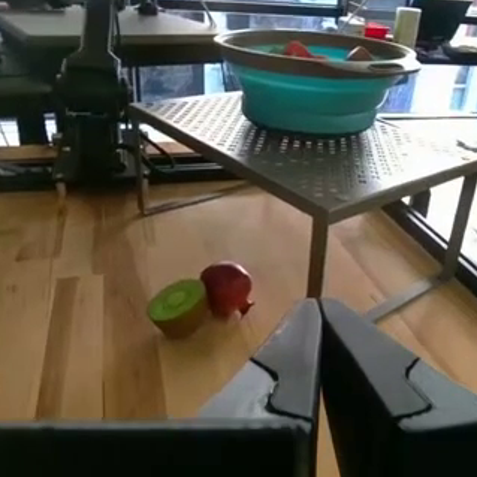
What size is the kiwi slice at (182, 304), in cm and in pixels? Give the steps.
True span ~ 5.0 cm
Endpoints: (159, 328), (203, 285)
Span in pixels = sqrt((203 - 159)**2 + (328 - 285)**2) = 62 px
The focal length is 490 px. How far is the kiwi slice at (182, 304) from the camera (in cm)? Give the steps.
Depth = focal length * true span / span in pixels = 490 * 5.0 / 62 = 39.5 cm
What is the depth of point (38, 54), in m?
0.910
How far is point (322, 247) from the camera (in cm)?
35.7
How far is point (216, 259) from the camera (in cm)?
53.0
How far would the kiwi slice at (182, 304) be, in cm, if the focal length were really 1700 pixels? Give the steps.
Depth = focal length * true span / span in pixels = 1700 * 5.0 / 62 = 137.1 cm
